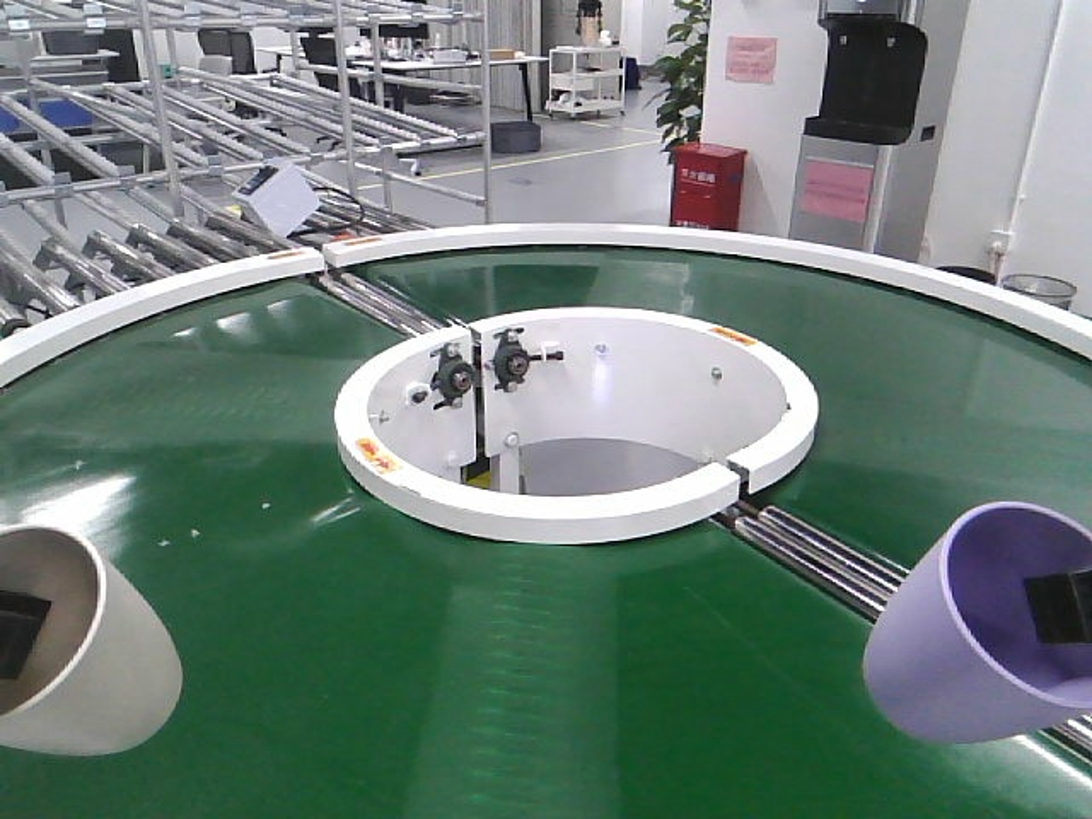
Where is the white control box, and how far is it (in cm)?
(285, 195), 208.0 cm
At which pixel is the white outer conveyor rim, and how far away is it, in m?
(113, 328), 1.389 m
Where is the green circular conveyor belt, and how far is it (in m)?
(348, 650), 0.740 m
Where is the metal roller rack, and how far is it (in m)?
(159, 113), 2.217 m
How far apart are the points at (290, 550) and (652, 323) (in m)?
0.715
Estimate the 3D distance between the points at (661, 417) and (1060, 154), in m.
2.539
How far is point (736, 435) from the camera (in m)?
1.299
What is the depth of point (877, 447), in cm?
106.5
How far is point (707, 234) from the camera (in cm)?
179.5
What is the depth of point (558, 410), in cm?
143.7
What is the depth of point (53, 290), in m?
1.717
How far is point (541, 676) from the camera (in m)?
0.711
